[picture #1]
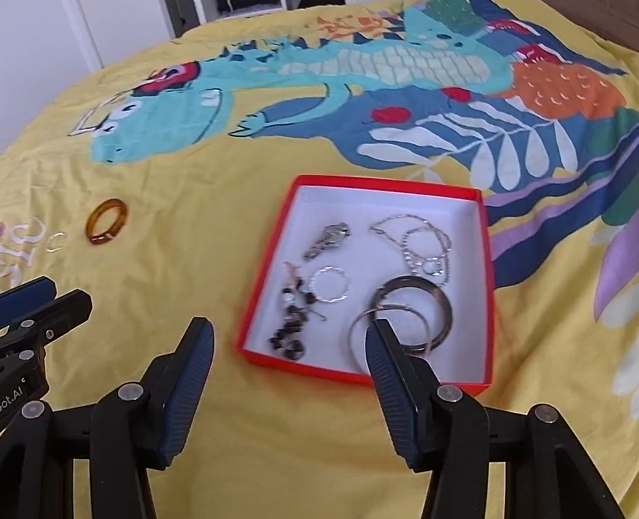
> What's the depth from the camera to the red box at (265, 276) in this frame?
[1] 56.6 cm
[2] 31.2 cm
2
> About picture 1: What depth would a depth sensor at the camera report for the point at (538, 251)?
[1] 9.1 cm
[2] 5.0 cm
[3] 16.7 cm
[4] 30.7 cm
4
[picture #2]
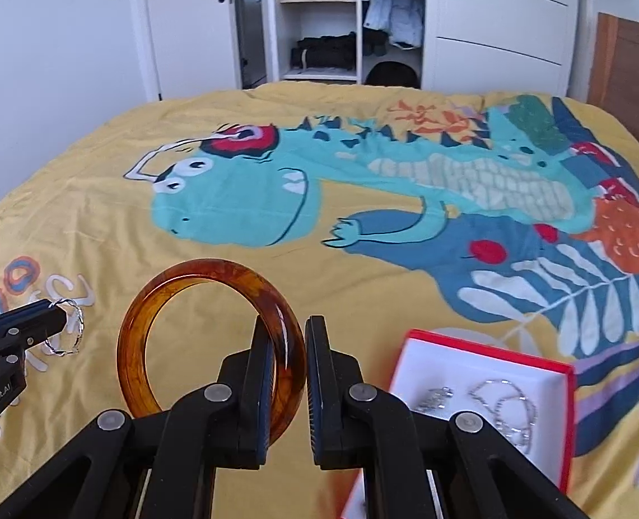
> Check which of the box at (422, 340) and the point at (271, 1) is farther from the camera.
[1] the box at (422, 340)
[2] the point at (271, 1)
2
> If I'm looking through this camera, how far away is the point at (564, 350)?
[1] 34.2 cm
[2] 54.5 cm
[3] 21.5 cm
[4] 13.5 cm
1
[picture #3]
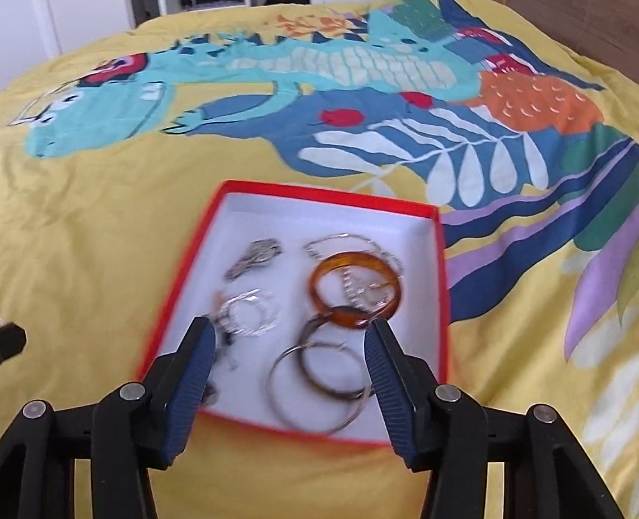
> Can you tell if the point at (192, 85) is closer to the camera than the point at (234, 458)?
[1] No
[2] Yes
1
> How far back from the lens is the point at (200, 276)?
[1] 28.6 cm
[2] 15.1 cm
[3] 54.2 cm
1
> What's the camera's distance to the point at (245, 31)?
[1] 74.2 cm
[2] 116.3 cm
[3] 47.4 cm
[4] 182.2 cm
1
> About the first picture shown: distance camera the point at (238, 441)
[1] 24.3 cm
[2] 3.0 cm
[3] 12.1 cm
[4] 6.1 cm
1
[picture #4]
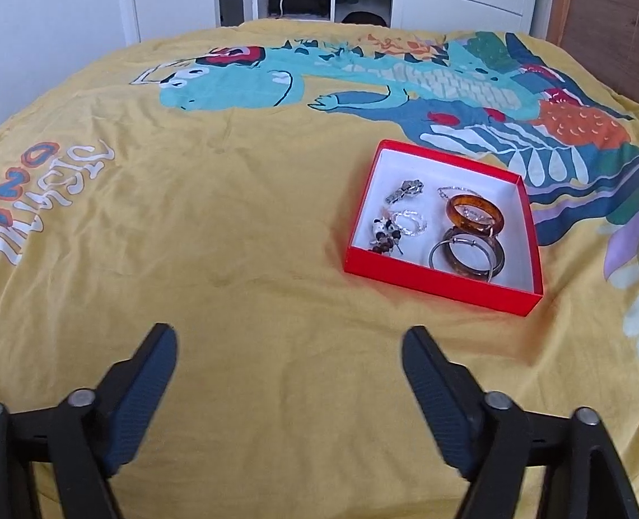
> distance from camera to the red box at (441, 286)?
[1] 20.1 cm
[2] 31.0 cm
2
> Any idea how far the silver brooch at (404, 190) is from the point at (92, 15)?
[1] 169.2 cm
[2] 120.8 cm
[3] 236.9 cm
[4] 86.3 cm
3
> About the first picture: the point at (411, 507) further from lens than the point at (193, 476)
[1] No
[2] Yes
1
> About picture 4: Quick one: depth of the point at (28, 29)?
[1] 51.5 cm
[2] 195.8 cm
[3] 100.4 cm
3
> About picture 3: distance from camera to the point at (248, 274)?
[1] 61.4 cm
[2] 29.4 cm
2
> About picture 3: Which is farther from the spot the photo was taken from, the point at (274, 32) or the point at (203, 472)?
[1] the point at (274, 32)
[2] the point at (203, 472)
1
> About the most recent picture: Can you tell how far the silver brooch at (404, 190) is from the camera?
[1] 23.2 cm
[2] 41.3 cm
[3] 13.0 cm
2
